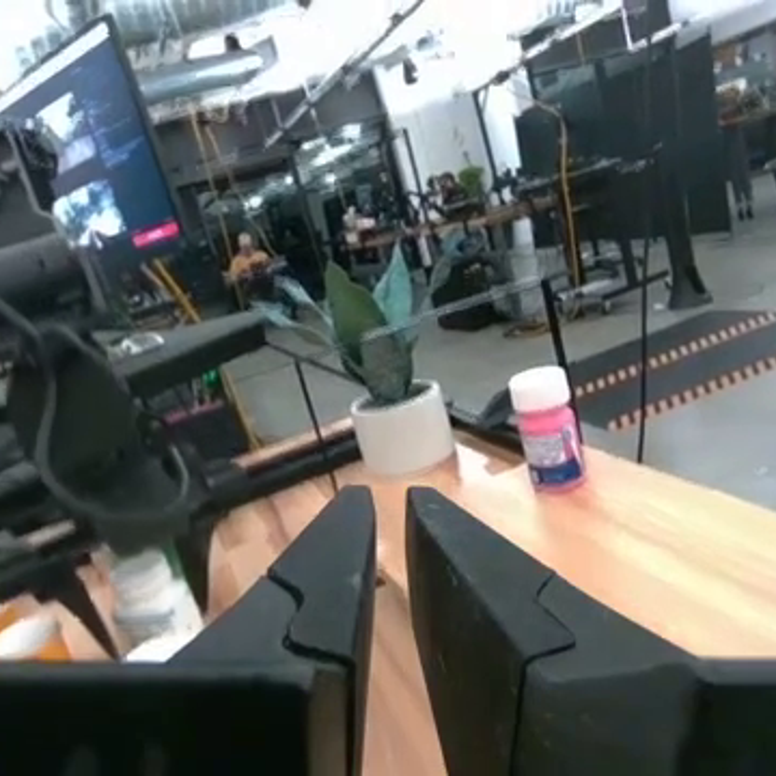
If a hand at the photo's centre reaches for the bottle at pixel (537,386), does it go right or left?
Right.
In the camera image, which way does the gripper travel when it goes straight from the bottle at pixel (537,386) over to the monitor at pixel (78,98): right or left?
Left.
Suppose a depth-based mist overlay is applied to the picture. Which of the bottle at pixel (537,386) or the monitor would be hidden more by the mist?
The monitor.
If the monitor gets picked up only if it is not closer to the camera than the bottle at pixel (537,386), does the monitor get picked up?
Yes.
